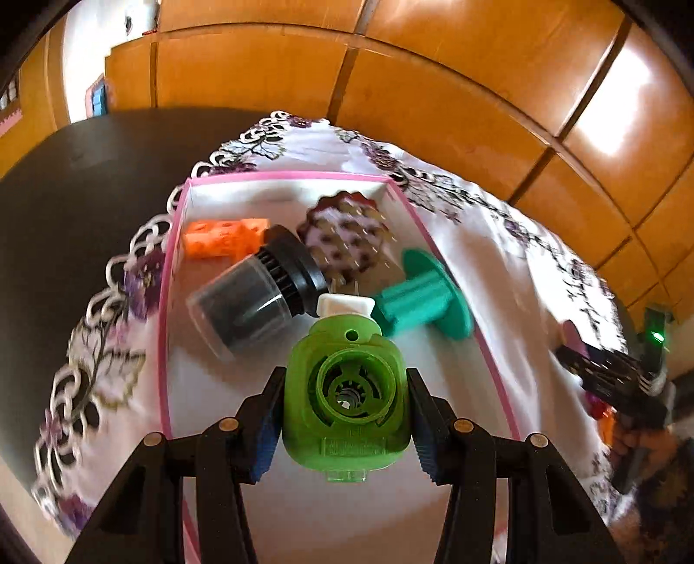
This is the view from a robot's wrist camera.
The pink-rimmed box at (165, 347) sits 11 cm from the camera.
The camera is separated from the black jar at (256, 295) by 12 cm.
Between the green plastic housing at (346, 399) and point (417, 332), the more distant from the lens is point (417, 332).
The distance from the camera to point (237, 183) is 19 cm.
A string stretched from the pink-rimmed box at (165, 347) to the black jar at (256, 295) would measure 6 cm.
The camera's distance to point (162, 170) is greater than its distance to point (336, 373) by 11 cm.
